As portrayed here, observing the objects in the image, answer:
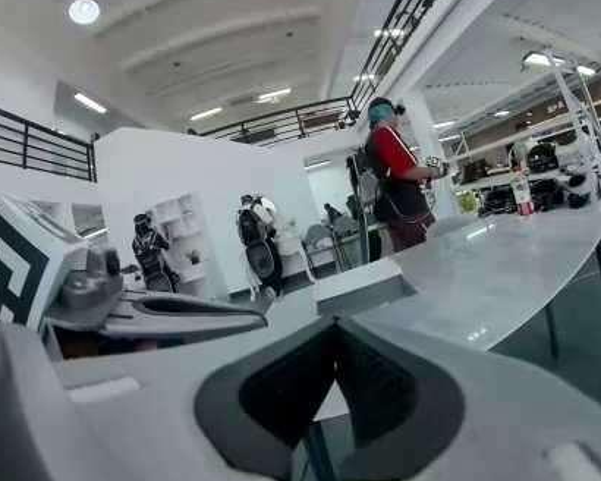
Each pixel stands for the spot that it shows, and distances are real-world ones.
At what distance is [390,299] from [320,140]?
489.3 centimetres

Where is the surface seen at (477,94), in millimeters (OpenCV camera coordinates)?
(3732, -3104, 3192)

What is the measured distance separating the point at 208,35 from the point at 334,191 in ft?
16.514

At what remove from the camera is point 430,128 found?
8.613 feet

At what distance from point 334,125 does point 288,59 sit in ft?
8.965

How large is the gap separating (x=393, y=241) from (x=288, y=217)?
259.2 cm

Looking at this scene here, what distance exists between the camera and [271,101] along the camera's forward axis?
21.427 feet

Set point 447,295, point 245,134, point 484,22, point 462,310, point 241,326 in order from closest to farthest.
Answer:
point 241,326
point 462,310
point 447,295
point 484,22
point 245,134

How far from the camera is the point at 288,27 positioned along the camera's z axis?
4165 millimetres

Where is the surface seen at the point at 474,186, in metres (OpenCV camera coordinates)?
(2.172, -0.632, 2.206)

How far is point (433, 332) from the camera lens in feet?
1.218

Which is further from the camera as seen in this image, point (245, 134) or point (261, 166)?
point (245, 134)

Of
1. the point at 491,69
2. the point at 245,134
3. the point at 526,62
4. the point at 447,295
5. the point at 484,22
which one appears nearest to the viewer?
the point at 447,295

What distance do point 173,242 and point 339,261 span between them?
281.1 centimetres

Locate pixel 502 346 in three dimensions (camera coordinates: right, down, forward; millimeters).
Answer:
(307, 184, 253)

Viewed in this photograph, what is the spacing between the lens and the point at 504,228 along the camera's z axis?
2.139 feet

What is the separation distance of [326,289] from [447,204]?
123.40 inches

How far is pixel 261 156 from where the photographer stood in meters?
3.706

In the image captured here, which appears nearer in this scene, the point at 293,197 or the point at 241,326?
the point at 241,326

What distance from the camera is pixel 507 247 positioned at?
51.1 cm

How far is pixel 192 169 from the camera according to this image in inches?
141.99

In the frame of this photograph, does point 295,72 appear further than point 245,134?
Yes

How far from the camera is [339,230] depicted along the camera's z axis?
3.569 meters
